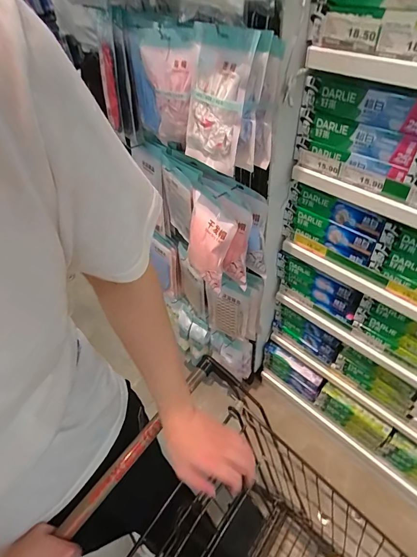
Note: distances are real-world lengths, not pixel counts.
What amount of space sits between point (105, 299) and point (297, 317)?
2.607 feet

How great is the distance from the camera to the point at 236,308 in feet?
3.158

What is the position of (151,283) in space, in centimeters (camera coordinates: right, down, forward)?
(-7.6, 0.7, 44.4)

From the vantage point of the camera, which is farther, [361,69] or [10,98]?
[361,69]

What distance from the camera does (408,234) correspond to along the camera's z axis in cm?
67.7

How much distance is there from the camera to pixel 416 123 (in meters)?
0.562

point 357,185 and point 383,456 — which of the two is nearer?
point 357,185

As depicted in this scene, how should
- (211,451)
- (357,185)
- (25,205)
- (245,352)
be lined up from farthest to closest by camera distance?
(245,352) > (357,185) > (211,451) > (25,205)

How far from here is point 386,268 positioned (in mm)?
751

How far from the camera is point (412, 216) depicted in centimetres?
62.7

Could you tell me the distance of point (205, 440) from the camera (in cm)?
50.5

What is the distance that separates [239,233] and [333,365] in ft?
2.125

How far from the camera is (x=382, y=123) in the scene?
596 millimetres

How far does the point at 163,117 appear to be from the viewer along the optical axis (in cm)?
67.4

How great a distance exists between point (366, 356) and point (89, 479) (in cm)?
76.8

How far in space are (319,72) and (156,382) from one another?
60.6cm

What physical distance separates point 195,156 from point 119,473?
0.561 meters

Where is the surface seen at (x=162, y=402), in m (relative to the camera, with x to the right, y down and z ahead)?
(-0.072, 0.192, 0.518)

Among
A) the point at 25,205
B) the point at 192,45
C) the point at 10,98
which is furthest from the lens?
the point at 192,45

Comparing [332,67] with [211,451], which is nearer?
[211,451]

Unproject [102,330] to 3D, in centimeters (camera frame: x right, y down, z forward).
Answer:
(-31.5, 15.4, 98.9)

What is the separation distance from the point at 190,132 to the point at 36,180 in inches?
17.53

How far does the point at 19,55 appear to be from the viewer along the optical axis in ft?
0.601
